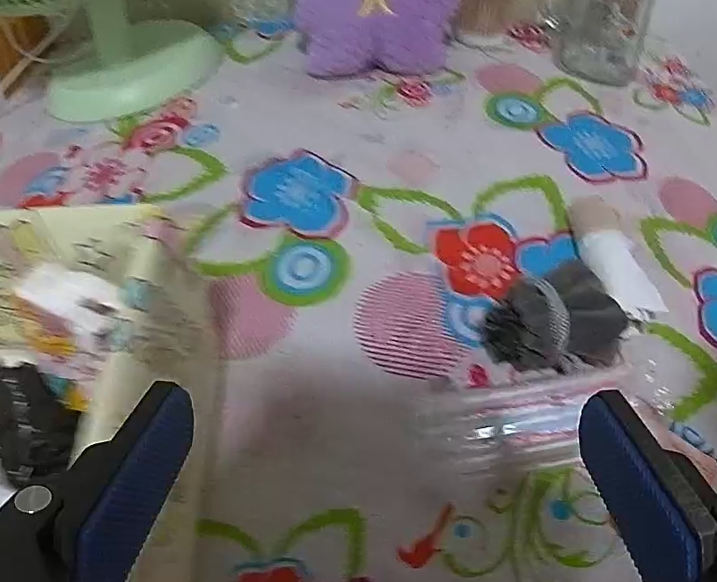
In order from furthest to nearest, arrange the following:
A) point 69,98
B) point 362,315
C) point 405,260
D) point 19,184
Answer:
point 69,98
point 19,184
point 405,260
point 362,315

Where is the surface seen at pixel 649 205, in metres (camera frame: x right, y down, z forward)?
(0.192, -0.053, 0.317)

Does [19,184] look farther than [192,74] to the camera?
No

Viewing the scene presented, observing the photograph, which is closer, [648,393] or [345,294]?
[648,393]

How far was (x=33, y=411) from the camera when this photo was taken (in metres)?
0.18

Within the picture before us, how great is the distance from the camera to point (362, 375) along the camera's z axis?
24.6 cm

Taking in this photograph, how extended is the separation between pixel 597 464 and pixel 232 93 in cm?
40.1

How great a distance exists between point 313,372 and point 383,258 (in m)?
0.08

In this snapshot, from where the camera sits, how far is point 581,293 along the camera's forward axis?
0.23m

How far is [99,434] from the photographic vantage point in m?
0.13

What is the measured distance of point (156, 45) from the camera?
43.7 cm

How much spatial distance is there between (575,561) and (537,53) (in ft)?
1.43

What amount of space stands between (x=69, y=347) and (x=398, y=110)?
0.975 feet

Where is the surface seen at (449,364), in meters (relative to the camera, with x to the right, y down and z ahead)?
(0.042, 0.035, 0.249)

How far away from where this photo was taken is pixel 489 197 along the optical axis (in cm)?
32.4

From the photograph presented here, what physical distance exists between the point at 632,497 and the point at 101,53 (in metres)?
0.50

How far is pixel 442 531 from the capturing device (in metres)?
0.20

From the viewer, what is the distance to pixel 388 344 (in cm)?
25.7

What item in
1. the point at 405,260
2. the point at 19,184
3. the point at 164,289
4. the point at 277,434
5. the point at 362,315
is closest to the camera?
the point at 164,289

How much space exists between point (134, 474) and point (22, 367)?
0.480 ft

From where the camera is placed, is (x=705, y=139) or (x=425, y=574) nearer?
(x=425, y=574)

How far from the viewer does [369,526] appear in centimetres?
20.1

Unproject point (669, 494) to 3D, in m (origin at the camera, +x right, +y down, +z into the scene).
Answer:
(0.049, 0.034, 0.072)
